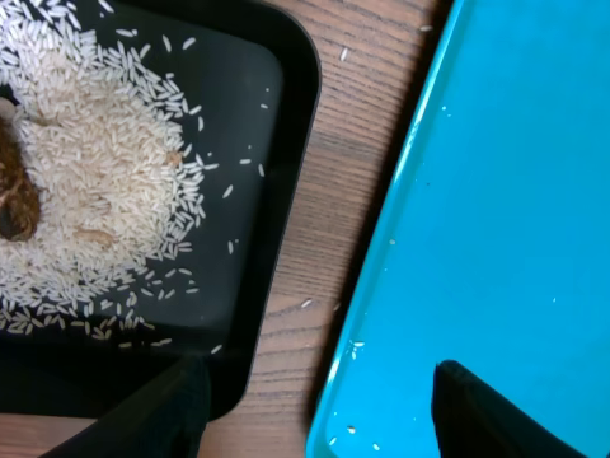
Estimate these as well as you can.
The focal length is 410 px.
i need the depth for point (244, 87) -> 188 millimetres
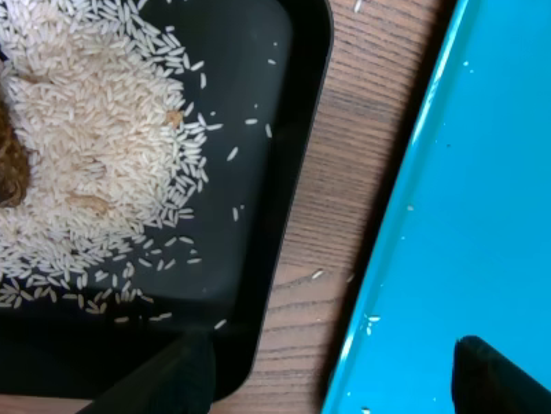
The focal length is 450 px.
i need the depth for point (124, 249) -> 218 millimetres
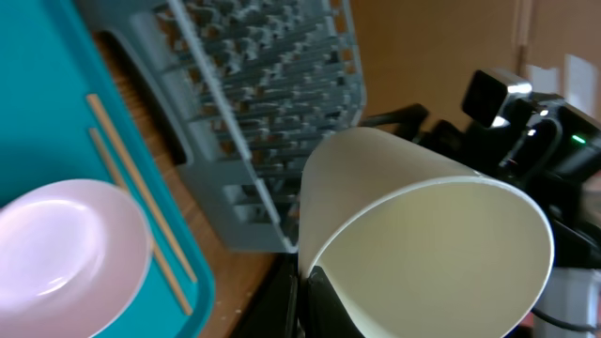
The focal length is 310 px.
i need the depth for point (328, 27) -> 675 millimetres
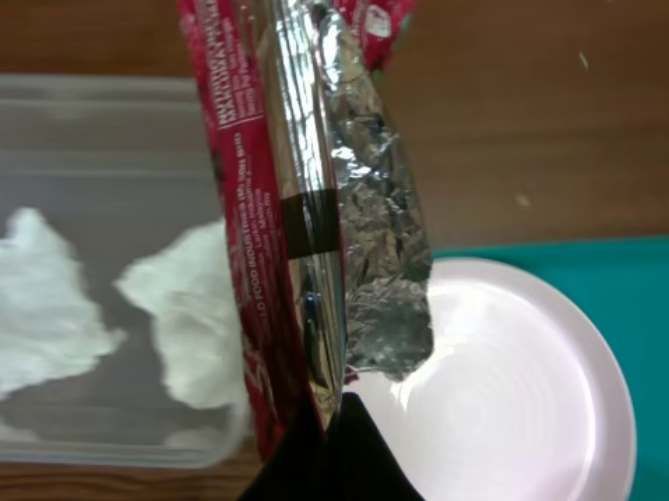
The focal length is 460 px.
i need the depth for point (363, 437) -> 71 millimetres
